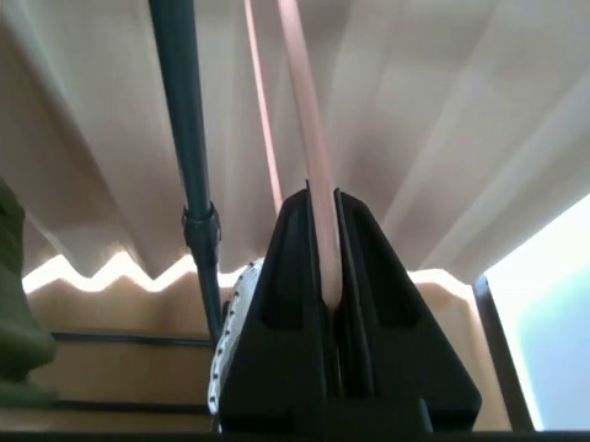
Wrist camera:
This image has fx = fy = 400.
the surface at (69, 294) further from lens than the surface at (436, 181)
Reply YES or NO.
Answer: YES
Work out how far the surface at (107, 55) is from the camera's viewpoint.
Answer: 50.5cm
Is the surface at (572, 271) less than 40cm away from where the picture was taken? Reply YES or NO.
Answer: NO
